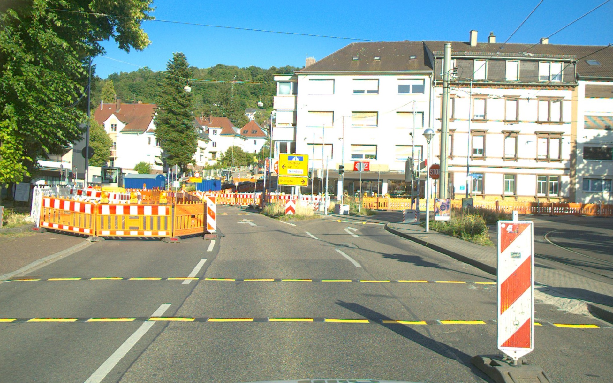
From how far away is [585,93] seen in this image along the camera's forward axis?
47726 millimetres

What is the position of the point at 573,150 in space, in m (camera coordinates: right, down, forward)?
(24.18, -3.35, 47.53)

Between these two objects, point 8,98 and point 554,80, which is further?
point 554,80

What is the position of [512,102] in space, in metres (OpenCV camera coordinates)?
(18.66, -7.58, 47.97)

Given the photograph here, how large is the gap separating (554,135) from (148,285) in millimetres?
47074

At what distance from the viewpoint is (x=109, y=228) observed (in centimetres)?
1816

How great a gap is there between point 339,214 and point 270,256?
20.2m

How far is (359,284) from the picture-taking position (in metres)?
8.66

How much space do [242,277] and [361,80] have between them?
42004mm

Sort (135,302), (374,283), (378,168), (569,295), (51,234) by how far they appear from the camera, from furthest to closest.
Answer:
(378,168), (51,234), (374,283), (569,295), (135,302)

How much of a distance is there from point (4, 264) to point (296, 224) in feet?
46.0

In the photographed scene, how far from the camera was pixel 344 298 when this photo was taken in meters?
7.37

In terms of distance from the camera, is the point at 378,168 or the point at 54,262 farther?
the point at 378,168

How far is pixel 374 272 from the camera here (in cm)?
994

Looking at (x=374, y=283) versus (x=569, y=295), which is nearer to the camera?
(x=569, y=295)

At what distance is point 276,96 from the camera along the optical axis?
50879 millimetres

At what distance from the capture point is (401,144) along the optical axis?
48.2m

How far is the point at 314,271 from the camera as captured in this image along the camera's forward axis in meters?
9.93

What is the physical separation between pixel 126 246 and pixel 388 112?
37673mm

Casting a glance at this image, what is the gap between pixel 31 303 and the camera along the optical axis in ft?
22.5

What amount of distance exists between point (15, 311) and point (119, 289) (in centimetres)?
158

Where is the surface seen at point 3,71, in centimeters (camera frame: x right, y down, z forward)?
(-965, -348, 1617)

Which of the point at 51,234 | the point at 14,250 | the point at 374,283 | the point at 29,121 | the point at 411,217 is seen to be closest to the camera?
the point at 374,283
